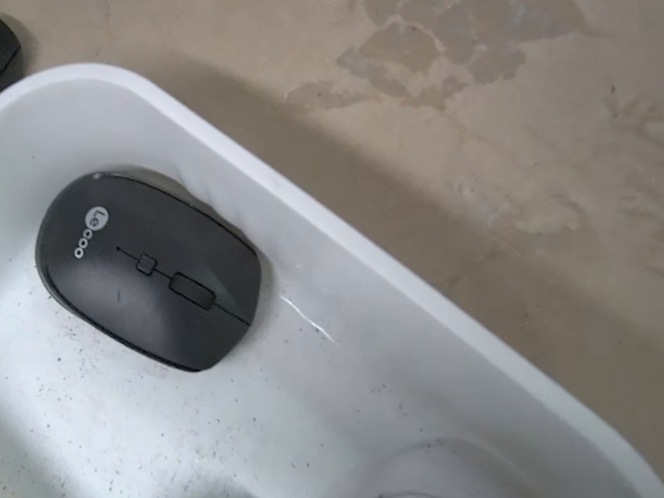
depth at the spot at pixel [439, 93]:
0.25 m
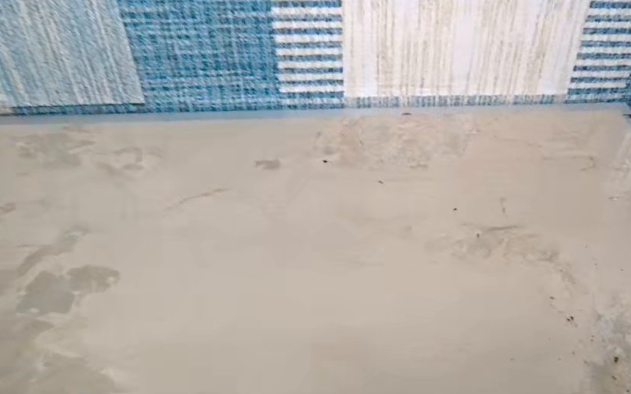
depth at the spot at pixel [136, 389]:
0.35 m
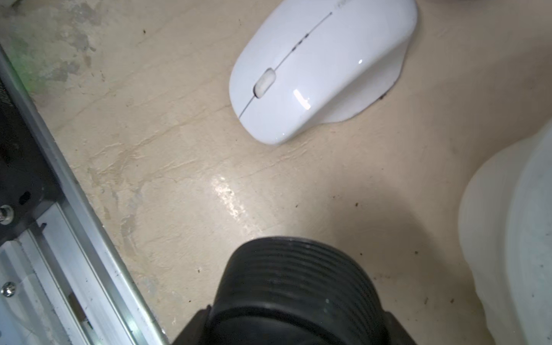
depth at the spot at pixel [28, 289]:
0.20 m
